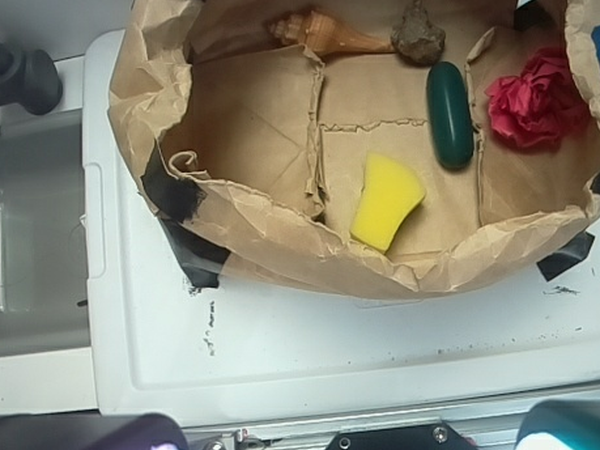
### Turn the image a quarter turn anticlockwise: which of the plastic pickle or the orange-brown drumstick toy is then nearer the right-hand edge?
The plastic pickle.

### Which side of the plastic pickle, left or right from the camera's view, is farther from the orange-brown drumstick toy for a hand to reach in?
Right.

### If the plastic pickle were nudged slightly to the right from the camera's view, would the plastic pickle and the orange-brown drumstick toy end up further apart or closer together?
Further apart.

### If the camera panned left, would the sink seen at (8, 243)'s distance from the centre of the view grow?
No.

